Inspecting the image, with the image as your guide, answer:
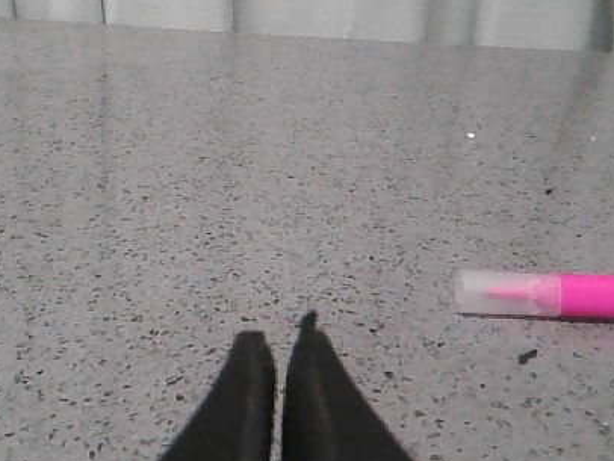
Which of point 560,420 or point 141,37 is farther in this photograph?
point 141,37

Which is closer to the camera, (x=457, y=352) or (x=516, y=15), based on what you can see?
(x=457, y=352)

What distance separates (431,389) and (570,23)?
462 mm

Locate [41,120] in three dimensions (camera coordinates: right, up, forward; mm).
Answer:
(-150, 62, 414)

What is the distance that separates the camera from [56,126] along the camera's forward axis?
409mm

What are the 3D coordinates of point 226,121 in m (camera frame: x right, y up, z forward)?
(-0.047, 0.063, 0.428)

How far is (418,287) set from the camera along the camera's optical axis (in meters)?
0.288

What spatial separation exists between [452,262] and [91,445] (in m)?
0.160

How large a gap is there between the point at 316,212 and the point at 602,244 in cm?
12.4

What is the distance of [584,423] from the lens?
231 mm

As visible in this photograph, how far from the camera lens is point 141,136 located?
0.403 meters

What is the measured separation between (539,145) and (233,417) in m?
0.372

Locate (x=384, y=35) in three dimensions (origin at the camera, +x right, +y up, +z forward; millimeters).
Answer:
(64, 160, 602)

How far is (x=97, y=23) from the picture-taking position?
594 mm

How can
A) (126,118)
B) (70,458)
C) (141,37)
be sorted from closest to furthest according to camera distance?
(70,458), (126,118), (141,37)

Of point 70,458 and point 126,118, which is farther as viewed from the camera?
point 126,118

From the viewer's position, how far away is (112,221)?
31.9 cm

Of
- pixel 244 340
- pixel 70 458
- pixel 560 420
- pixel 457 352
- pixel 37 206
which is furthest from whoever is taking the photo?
pixel 37 206

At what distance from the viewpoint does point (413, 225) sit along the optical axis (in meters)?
0.331

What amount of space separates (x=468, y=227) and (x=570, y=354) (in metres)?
0.088

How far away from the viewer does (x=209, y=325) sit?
0.260 metres

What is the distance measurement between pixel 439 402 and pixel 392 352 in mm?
25

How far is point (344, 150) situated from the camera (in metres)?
0.403
